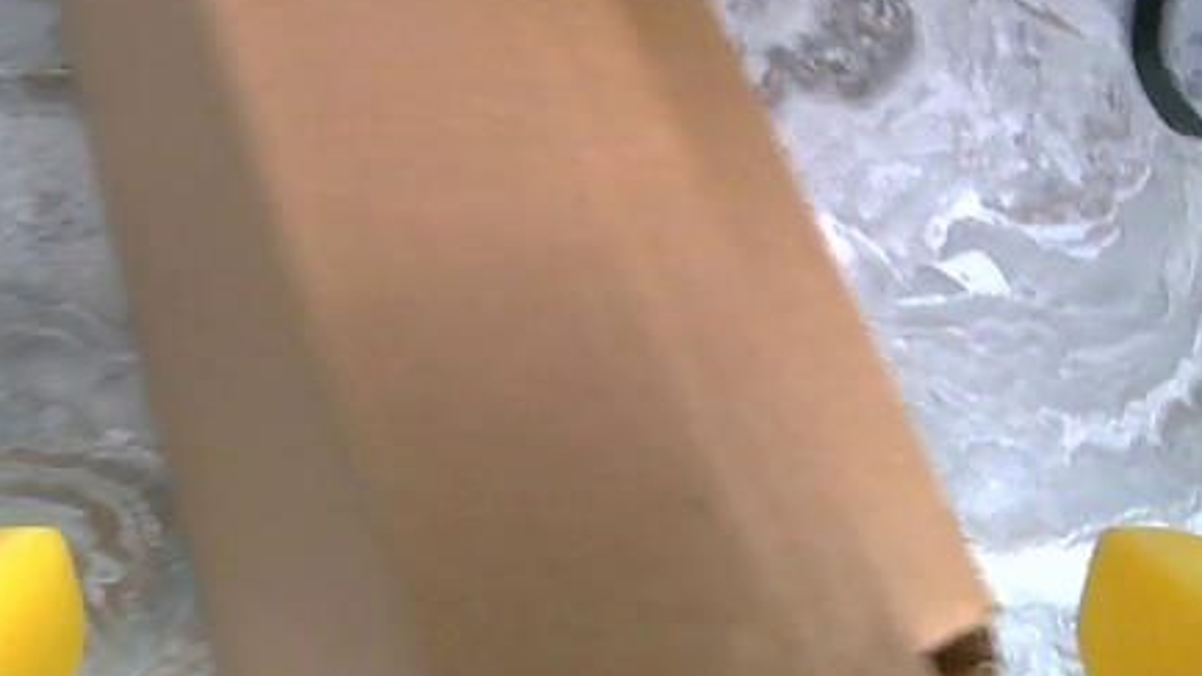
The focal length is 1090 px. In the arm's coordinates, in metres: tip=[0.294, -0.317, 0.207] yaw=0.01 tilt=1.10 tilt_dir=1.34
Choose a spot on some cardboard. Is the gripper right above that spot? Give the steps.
Cardboard: pixel (577, 541)
Spot straight below the gripper: (447, 660)
Gap right in the image ≈ 0.011 m
Gap up in the image ≈ 0.012 m
Image right, in the arm's axes = (cos(yaw), sin(yaw)) = (cos(0.01), sin(0.01)) = (1.000, 0.010)
Image up, in the arm's axes = (-sin(yaw), cos(yaw)) = (-0.010, 1.000)
Move = gap right × image right + gap up × image up = 0.011 × (1.000, 0.010) + 0.012 × (-0.010, 1.000) = (0.011, 0.012) m
New position = tip + move = (0.294, -0.317) + (0.011, 0.012) = (0.305, -0.305) m
Distance to move = √(0.011² + 0.012²) = 0.016 m
Lined up (within 0.02 m)? 0.016 < 0.02, so yes
